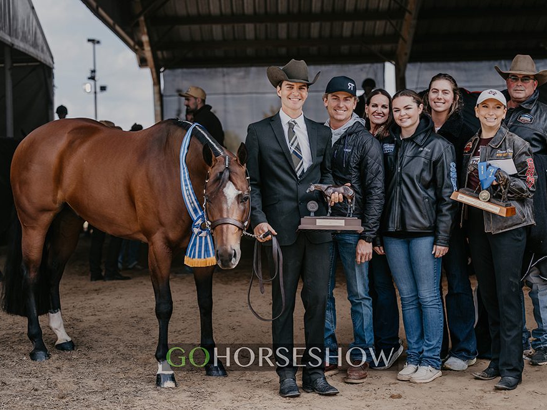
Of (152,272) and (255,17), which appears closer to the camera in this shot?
(152,272)

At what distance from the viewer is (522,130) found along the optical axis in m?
3.62

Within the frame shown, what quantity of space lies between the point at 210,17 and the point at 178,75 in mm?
1824

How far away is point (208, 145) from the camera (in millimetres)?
3307

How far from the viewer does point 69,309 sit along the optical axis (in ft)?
19.2

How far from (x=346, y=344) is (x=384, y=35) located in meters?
9.50

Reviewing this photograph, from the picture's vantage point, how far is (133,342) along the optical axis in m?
4.61

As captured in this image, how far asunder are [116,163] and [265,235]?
1.52m

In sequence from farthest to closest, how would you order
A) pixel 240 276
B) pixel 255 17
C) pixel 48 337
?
pixel 255 17, pixel 240 276, pixel 48 337

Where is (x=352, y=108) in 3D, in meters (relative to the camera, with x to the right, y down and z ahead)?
(0.49, -0.60, 3.63)

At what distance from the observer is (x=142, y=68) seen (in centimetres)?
1347

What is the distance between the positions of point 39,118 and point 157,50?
9.64 feet

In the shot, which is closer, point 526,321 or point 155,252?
point 155,252

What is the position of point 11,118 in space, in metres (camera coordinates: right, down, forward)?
(-4.34, -1.44, 9.74)

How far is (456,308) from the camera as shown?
12.2 feet

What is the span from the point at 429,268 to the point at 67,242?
2883mm

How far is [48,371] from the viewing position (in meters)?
3.94

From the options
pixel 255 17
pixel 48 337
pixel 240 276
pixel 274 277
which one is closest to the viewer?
pixel 274 277

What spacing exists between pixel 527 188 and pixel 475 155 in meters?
0.36

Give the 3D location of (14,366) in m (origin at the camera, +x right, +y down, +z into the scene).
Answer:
(-1.78, 1.11, 4.04)

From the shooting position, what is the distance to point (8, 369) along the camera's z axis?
13.0 feet

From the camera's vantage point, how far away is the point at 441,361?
385 centimetres

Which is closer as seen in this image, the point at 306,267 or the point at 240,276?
the point at 306,267
